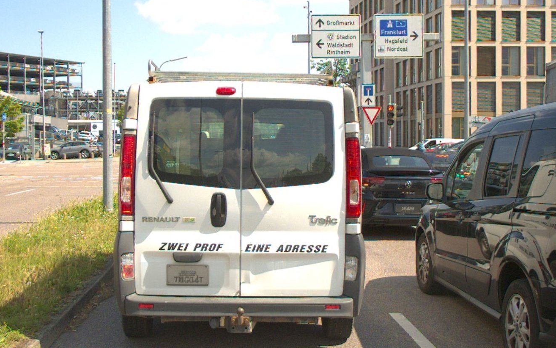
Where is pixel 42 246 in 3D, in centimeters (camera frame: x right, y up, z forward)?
(-314, -92, 900)

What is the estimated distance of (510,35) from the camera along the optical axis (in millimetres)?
72064

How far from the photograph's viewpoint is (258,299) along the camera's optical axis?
15.9 ft

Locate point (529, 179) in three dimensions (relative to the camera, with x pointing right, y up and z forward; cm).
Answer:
(175, -3, 482)

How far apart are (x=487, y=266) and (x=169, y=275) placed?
8.35ft

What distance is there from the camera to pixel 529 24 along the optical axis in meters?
72.5

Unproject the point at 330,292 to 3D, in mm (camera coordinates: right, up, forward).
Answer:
(369, -804, 4914)

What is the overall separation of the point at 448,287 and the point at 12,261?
4.86m

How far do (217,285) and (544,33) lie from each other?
7483 centimetres

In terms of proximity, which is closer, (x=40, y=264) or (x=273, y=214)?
(x=273, y=214)

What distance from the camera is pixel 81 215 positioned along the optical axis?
12.2 m

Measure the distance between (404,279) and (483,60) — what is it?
67.9 meters

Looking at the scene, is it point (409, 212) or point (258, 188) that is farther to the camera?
point (409, 212)

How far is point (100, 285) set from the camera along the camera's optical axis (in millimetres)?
7016

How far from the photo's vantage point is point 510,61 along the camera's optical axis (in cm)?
7267

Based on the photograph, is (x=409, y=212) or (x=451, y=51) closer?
(x=409, y=212)

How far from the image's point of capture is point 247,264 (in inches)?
190

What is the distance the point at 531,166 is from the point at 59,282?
4.40 m

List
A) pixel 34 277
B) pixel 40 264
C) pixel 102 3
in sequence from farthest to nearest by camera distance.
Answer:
pixel 102 3, pixel 40 264, pixel 34 277

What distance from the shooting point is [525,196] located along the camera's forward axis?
500cm

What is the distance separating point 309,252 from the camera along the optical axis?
15.9 feet

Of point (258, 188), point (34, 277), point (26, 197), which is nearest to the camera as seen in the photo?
point (258, 188)

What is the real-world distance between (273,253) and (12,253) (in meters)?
4.74
